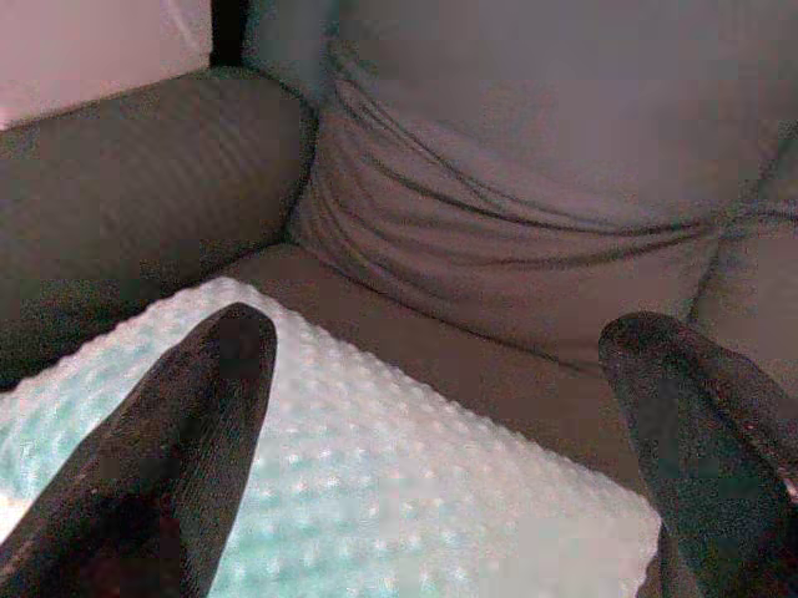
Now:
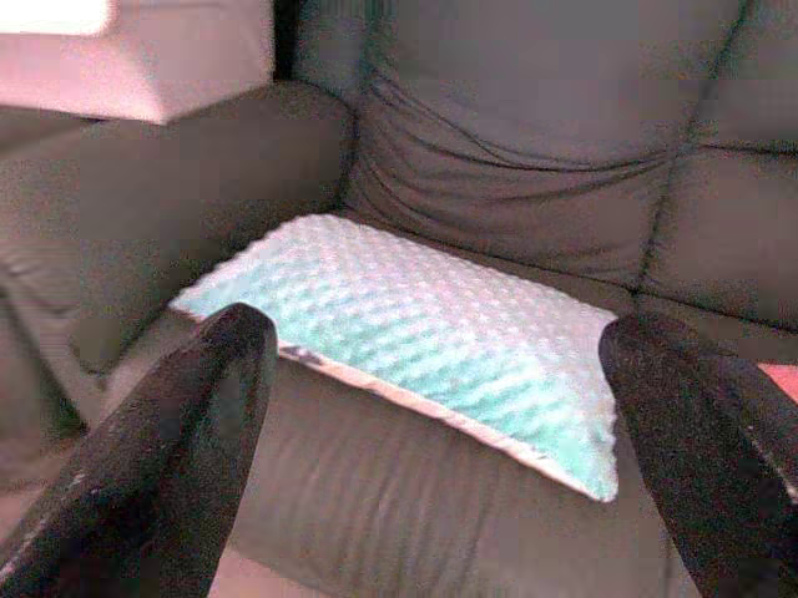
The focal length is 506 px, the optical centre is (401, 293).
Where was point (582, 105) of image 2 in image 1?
[614, 146]
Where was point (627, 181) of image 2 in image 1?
[663, 251]
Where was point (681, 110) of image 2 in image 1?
[750, 163]
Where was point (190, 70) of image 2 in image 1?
[56, 55]
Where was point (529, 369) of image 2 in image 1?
out of view
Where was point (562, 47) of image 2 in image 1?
[594, 63]
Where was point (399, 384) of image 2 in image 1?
out of view
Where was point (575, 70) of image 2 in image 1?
[609, 97]
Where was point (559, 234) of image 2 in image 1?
[563, 314]
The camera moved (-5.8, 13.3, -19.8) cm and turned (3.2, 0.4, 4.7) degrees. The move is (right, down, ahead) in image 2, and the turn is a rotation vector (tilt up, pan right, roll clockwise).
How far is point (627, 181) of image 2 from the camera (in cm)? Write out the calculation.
Same point in image 1: (663, 251)
Lens distortion: small
With the camera's turn undone = (663, 251) rotated by (-3.2, -0.4, -4.7) degrees = (654, 258)
Disparity in y = 258 - 181 = 77 px
Pixels from centre = 258 - 293 = -35 px
Depth = (focal length · move down - pixels from centre · move ahead) / disparity = (506 · 13.3 - (-35) · (-19.8)) / 77 = (6729.8 - 693) / 77 = 6036.8 / 77 = 78.4 cm
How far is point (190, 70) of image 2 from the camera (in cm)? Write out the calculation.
Same point in image 1: (56, 55)
Lens distortion: small
With the camera's turn undone = (56, 55) rotated by (-3.2, -0.4, -4.7) degrees = (42, 116)
Disparity in x = 42 - 190 = -148 px
Pixels from centre = 42 - 401 = -359 px
Depth = (focal length · move right - pixels from centre · move ahead) / disparity = (506 · (-5.8) - (-359) · (-19.8)) / (-148) = (-2934.8 - 7108.2) / (-148) = -10043 / (-148) = 67.9 cm
